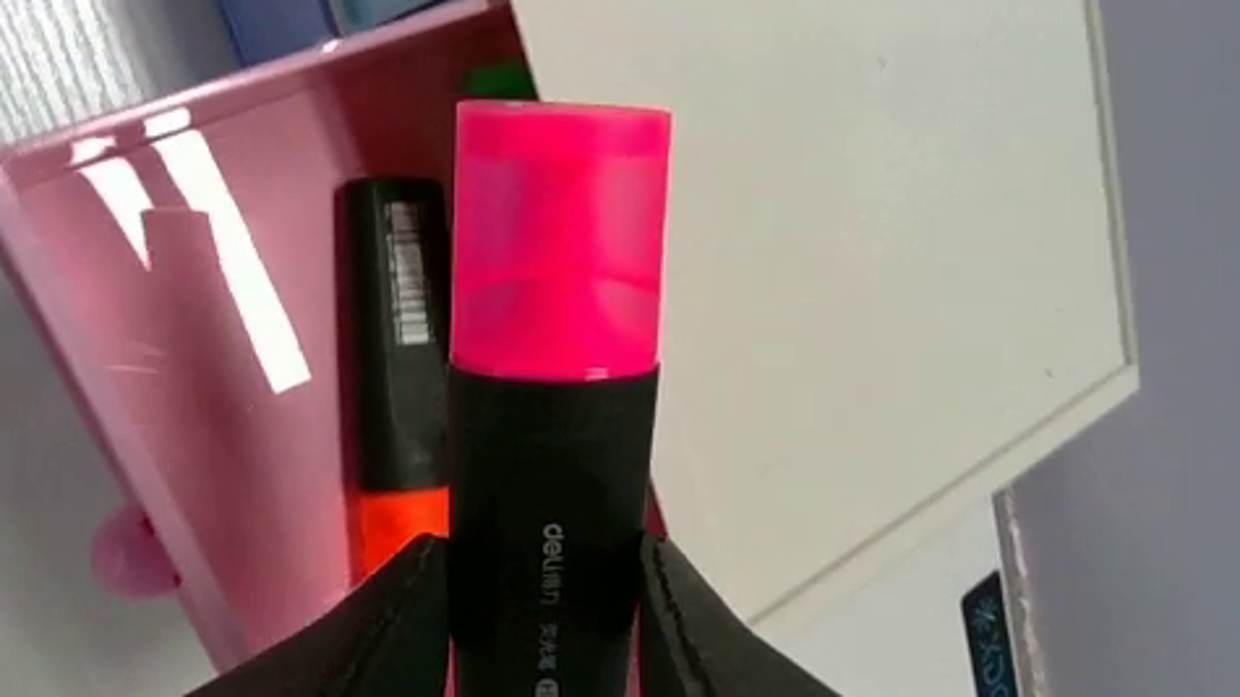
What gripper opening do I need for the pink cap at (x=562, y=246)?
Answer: 1.0 inches
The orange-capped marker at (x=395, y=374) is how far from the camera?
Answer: 9.5 inches
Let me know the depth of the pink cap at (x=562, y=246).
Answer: 4.8 inches
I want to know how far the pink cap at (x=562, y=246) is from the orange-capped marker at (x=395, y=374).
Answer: 5.0 inches
